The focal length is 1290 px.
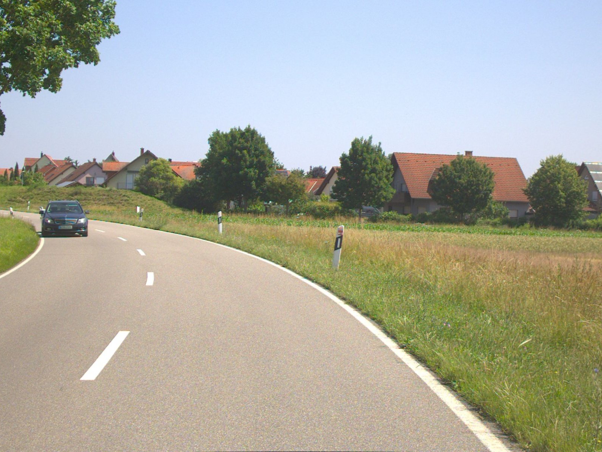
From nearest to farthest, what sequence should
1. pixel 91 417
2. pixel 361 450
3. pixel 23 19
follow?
1. pixel 361 450
2. pixel 91 417
3. pixel 23 19

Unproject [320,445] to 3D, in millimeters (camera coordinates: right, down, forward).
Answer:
(121, 1359, 8044)

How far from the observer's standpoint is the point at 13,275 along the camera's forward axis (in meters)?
25.8

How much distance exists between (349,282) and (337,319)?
4.73 meters

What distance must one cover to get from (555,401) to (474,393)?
1.62 m

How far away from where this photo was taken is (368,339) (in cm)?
1407

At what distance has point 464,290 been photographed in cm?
1962

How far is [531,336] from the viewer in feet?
45.8

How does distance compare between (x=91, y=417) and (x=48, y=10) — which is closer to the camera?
(x=91, y=417)

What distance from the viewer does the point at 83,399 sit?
9.84 metres

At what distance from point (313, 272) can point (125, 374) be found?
46.3 feet

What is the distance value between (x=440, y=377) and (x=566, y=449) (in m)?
3.88

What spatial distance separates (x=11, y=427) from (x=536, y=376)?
13.4 feet

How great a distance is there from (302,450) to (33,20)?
123 ft

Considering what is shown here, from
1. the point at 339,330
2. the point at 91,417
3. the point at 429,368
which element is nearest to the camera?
the point at 91,417

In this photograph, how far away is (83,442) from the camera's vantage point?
26.7 ft

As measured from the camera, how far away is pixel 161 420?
892 centimetres

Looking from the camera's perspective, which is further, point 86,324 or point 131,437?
point 86,324

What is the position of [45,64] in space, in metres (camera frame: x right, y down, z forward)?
(-7.21, -4.53, 36.31)

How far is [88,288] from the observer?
71.4ft

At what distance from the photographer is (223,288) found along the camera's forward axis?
21680mm

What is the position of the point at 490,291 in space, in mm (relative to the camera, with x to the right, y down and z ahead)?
(2696, 923, 18359)

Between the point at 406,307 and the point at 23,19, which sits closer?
the point at 406,307
